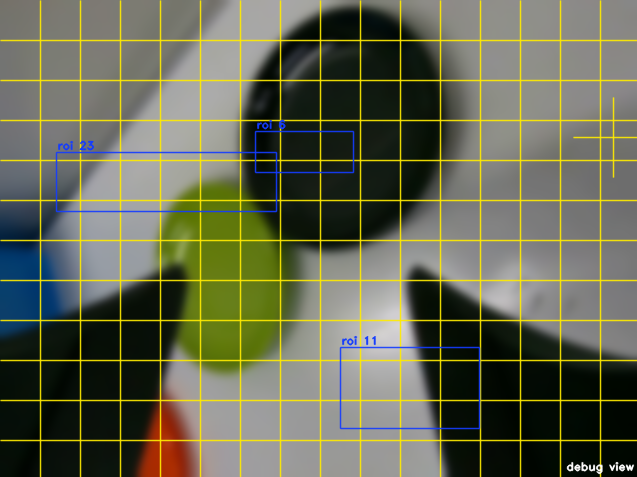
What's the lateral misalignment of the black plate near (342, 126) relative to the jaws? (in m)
Close to 0.025 meters to the right.
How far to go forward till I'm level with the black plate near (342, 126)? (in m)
Something like 0.136 meters.
